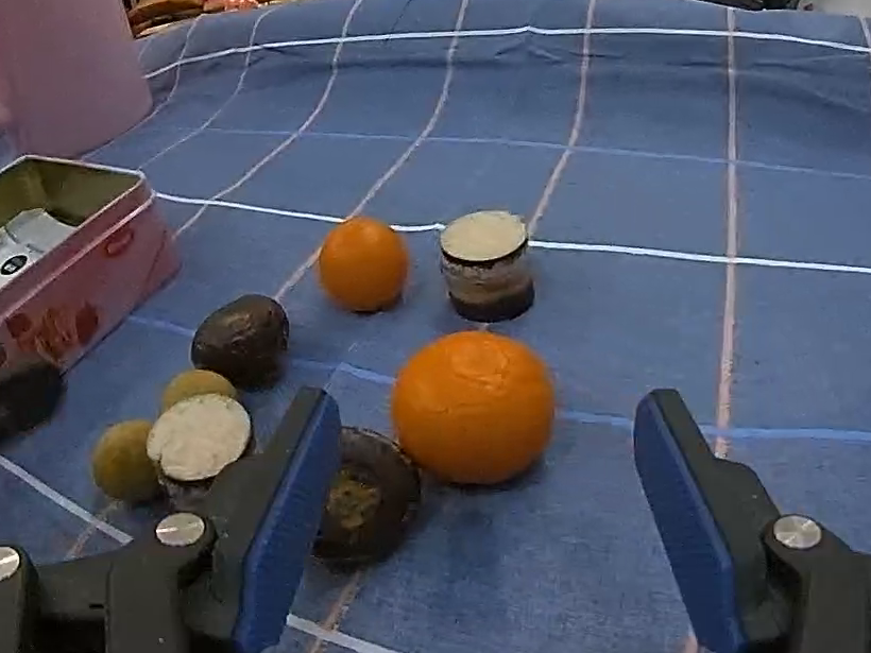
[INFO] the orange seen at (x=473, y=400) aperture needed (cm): 4.6
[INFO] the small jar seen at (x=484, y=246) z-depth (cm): 23.7
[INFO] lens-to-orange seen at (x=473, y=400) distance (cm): 17.1
